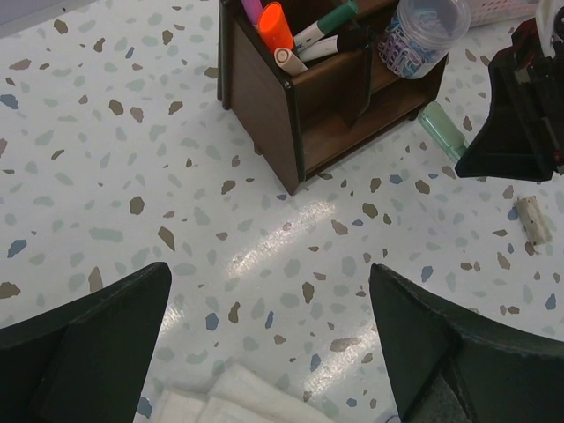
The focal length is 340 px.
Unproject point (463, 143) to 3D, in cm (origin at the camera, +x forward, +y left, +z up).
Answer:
(31.6, -16.2, 6.6)

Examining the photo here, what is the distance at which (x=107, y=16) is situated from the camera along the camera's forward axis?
0.390 m

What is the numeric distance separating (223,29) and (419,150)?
0.254 metres

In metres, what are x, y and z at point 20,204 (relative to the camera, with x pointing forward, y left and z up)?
(0.322, 0.253, 0.010)

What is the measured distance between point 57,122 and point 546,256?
55.1 cm

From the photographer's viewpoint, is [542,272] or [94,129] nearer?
[94,129]

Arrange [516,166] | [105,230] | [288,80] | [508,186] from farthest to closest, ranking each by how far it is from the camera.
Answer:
[508,186] > [105,230] > [516,166] > [288,80]

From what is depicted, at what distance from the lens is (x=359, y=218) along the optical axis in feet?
1.206

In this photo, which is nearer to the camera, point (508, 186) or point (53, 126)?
point (53, 126)

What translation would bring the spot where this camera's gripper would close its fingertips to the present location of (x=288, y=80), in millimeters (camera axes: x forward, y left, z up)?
(94, -9, 119)

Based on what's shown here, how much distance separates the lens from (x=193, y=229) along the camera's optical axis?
339 millimetres

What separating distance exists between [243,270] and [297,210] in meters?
0.083

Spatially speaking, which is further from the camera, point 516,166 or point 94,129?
point 94,129

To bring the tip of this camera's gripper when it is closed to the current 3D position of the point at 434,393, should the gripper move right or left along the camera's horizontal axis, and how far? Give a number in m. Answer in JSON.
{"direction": "right", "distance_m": 0.046}

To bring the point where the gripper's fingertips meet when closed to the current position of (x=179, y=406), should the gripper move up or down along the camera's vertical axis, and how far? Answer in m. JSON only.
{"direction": "down", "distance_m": 0.128}

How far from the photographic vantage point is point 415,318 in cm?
9.9

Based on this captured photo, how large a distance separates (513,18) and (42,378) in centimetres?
62.3

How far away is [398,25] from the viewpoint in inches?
11.34

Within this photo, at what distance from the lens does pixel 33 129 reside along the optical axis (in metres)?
0.343

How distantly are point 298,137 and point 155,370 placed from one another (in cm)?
23.7

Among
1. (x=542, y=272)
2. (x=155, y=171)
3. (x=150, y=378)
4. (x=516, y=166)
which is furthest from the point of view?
(x=542, y=272)

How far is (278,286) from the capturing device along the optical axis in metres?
0.336

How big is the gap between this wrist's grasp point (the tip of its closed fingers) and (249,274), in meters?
0.193

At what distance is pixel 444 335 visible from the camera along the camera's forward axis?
8.1 centimetres

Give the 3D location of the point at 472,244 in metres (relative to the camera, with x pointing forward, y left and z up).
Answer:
(0.378, -0.205, -0.033)

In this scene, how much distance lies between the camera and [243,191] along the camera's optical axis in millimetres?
357

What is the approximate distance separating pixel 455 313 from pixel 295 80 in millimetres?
202
